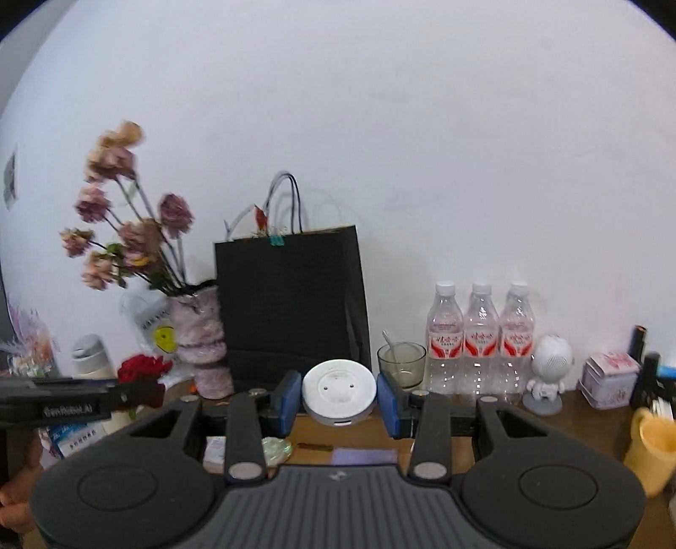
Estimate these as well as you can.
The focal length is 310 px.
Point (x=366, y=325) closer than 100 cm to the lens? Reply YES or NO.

YES

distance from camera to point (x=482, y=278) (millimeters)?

493 mm

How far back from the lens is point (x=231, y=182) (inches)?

22.0 in

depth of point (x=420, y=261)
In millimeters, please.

519 mm

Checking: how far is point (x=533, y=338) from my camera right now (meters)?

0.489 m

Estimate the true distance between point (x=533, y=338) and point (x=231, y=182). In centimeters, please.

64.3 cm

